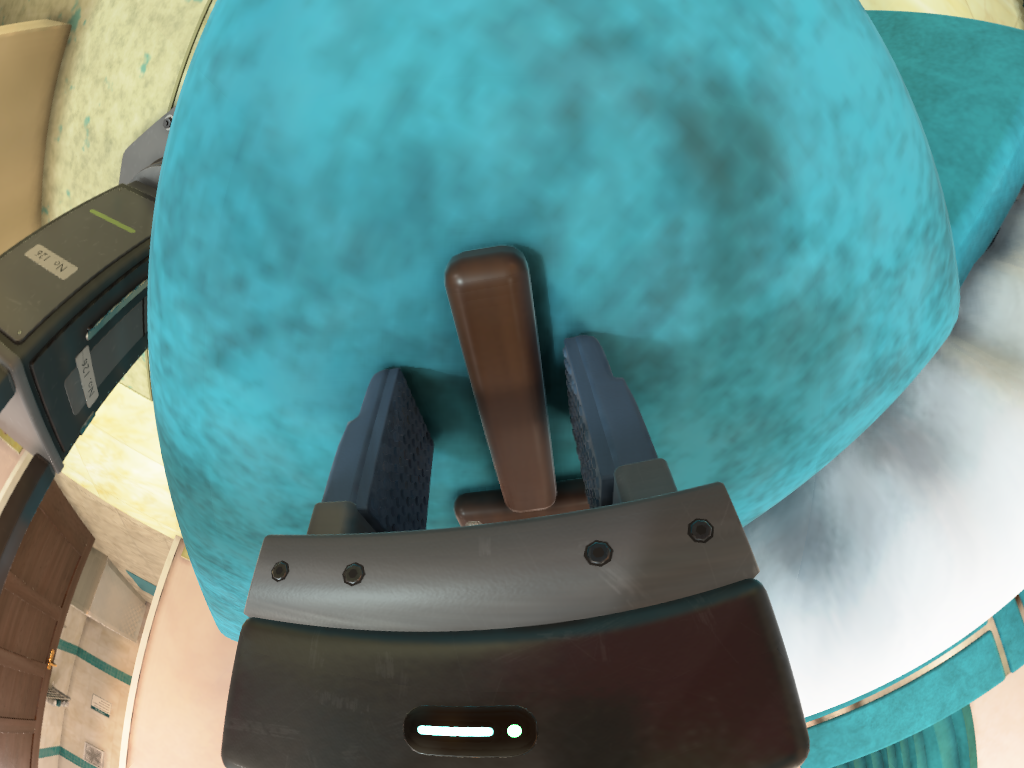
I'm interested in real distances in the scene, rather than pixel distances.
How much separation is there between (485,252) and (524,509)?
0.343 feet

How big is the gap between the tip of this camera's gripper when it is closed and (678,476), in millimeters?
105

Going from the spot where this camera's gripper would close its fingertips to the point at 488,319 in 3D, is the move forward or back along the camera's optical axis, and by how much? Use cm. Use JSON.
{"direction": "back", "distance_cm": 3.2}

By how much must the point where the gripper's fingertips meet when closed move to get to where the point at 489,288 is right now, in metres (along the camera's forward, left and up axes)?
(-0.038, -0.001, 0.027)

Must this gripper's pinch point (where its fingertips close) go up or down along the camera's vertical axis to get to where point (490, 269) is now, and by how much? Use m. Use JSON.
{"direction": "up", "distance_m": 0.032}

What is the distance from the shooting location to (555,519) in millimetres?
65

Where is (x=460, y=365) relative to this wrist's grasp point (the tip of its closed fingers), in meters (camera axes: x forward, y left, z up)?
(-0.007, 0.010, 0.010)

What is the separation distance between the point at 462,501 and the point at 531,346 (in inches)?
3.44

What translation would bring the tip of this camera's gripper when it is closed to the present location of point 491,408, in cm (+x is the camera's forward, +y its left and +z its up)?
(-1.3, -0.1, -0.3)

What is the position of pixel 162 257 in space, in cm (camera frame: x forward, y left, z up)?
(9.5, 12.4, 4.5)

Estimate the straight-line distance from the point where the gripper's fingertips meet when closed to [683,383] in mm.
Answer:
70

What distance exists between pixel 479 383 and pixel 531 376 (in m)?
0.015

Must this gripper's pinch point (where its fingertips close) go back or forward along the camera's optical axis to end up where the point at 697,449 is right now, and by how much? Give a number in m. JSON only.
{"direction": "forward", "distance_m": 0.030}

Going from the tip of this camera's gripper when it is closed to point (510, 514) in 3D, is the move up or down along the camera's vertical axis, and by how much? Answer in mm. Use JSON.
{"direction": "down", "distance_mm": 51}

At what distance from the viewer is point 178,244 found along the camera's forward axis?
0.091 metres

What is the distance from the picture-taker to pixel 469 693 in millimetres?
43

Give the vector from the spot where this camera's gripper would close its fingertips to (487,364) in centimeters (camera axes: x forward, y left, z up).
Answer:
(-2.3, 0.0, 1.0)

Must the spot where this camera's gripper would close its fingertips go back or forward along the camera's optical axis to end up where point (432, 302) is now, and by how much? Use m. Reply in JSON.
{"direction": "back", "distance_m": 0.022}

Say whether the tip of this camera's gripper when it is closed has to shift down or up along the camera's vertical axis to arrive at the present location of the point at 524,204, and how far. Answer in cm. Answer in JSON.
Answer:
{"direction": "up", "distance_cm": 5.0}

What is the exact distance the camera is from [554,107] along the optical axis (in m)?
0.077
